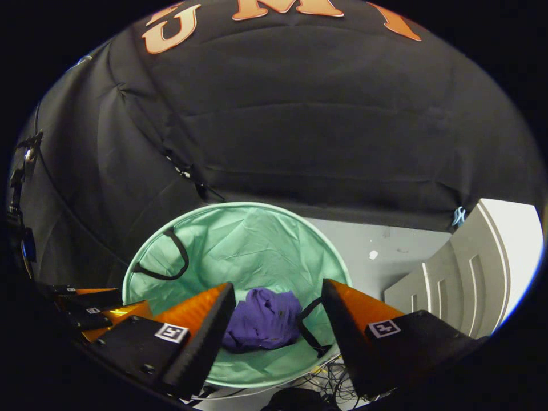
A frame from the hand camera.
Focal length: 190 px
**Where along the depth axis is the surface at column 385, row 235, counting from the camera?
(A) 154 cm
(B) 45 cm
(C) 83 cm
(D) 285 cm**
C

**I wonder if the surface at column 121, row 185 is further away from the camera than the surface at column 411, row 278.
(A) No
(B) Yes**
B

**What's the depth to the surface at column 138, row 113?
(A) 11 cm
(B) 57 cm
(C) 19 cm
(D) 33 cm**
B

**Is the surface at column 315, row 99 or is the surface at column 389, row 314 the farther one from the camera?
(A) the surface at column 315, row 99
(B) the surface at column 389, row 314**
A

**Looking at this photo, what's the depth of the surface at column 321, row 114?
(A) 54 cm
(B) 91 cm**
A

